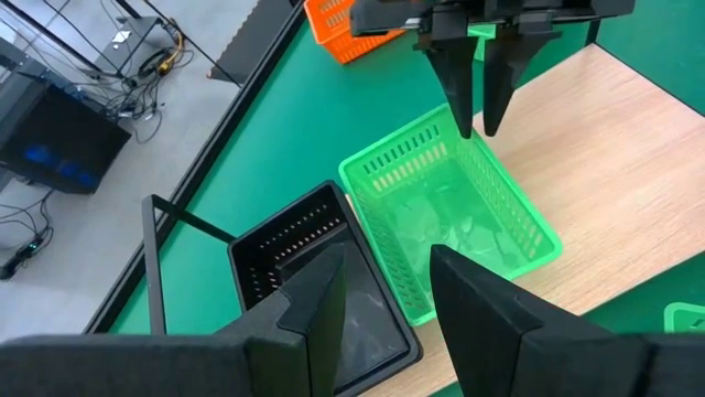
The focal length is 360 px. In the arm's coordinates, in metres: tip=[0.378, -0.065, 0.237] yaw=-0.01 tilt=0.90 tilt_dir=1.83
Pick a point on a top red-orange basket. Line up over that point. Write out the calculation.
Top red-orange basket: pixel (338, 38)
Where the gripper would land: (457, 350)
Error right in the picture ≈ -0.097 m
Error up in the picture ≈ 0.384 m
Picture right, in the arm's axes = (cos(yaw), sin(yaw)) = (cos(-0.01), sin(-0.01)) = (1.000, -0.010)
Picture up, in the arm's axes = (-sin(yaw), cos(yaw)) = (0.010, 1.000)
Move = error right × picture right + error up × picture up = -0.097 × (1.000, -0.010) + 0.384 × (0.010, 1.000) = (-0.093, 0.385) m
Goal = tip + move = (0.378, -0.065) + (-0.093, 0.385) = (0.285, 0.320) m
Length of the move = √((-0.093)² + 0.385²) = 0.396 m
Lined up before moving (within 0.02 m)? 0.396 ≥ 0.02, so no
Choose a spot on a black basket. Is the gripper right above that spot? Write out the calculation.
Black basket: pixel (314, 224)
Where the gripper would land: (457, 350)
Error right in the picture ≈ -0.108 m
Error up in the picture ≈ 0.105 m
Picture right, in the arm's axes = (cos(yaw), sin(yaw)) = (cos(-0.01), sin(-0.01)) = (1.000, -0.010)
Picture up, in the arm's axes = (-sin(yaw), cos(yaw)) = (0.010, 1.000)
Move = error right × picture right + error up × picture up = -0.108 × (1.000, -0.010) + 0.105 × (0.010, 1.000) = (-0.107, 0.106) m
Goal = tip + move = (0.378, -0.065) + (-0.107, 0.106) = (0.271, 0.041) m
Length of the move = √((-0.107)² + 0.106²) = 0.151 m
Lined up (within 0.02 m)? 0.151 ≥ 0.02, so no
